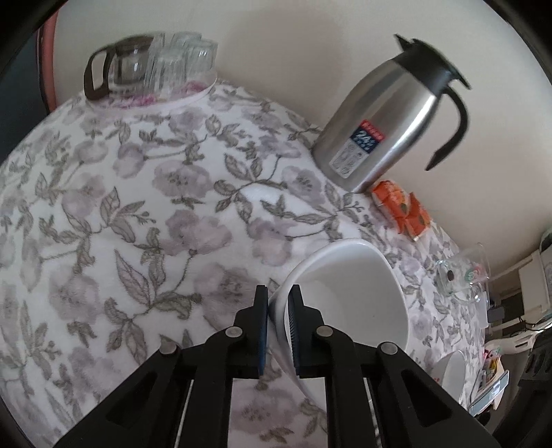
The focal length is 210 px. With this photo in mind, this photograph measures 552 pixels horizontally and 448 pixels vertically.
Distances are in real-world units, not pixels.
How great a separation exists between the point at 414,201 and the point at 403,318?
0.298 m

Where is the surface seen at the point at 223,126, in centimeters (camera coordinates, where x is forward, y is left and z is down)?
(29.0, 8.1, -17.2)

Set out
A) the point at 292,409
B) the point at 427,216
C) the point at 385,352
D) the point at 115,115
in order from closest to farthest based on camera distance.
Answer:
the point at 385,352 → the point at 292,409 → the point at 115,115 → the point at 427,216

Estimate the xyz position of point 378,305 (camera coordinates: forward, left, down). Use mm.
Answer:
(154, -86, 56)

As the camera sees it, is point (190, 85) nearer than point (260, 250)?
No

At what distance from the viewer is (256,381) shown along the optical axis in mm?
166

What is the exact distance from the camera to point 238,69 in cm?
34.4

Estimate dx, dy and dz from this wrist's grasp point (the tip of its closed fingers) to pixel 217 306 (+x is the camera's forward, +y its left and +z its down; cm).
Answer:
(5.5, 5.4, 3.0)

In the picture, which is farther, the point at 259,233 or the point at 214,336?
the point at 259,233

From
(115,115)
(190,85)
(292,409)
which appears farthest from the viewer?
(190,85)

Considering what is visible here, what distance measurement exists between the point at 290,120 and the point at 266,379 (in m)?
0.407

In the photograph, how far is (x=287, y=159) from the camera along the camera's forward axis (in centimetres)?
30.5

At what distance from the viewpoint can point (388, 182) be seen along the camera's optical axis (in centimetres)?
31.3

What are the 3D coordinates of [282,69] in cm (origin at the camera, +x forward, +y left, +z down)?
(32.7, -1.5, -33.5)

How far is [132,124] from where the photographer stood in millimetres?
232

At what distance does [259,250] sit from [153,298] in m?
0.119

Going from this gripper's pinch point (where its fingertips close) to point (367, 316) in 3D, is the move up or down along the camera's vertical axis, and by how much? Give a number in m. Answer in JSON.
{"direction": "down", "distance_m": 0.033}

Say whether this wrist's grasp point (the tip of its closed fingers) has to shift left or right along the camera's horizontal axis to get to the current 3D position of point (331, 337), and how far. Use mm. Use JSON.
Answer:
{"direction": "right", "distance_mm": 22}

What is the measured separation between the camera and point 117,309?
146mm

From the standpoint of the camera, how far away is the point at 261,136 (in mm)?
308

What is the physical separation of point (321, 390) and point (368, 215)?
0.937 ft

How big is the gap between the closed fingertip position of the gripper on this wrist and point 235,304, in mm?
78

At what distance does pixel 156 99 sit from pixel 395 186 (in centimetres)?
43.7

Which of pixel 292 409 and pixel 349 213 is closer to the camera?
pixel 292 409

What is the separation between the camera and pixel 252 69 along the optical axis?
1.113 feet

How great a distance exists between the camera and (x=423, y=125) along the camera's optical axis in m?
0.216

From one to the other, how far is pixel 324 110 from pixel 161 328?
1.485 ft
